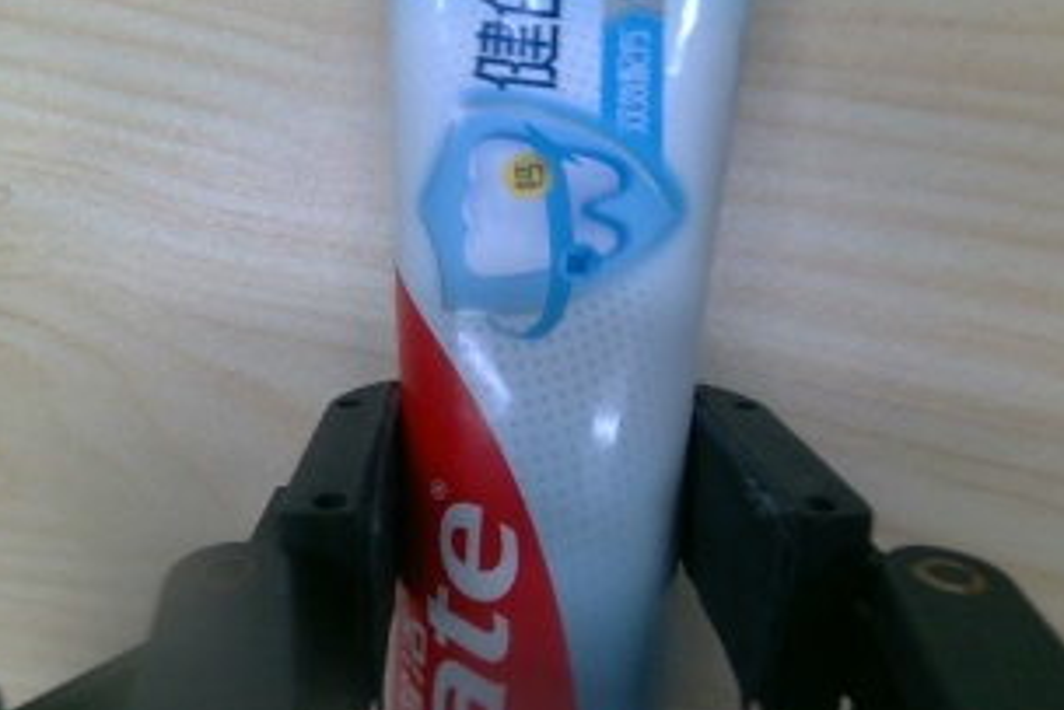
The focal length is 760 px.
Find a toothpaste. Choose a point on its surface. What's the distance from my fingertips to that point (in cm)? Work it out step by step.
Where the fingertips would meet: pixel (531, 442), depth ≈ 11.2 cm
Toothpaste: pixel (561, 75), depth ≈ 7.8 cm
Forward = object depth - fingertip depth = 7.8 - 11.2 = -3.4 cm
Right of the fingertips ≈ 0.0 cm
Down from the fingertips ≈ -4.0 cm
Distance = √(forward² + right² + down²) = √((-3.4)² + 0.0² + (-4.0)²) = 5.2 cm
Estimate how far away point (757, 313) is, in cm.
11.6
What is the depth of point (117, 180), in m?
0.12
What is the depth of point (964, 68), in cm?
11.2
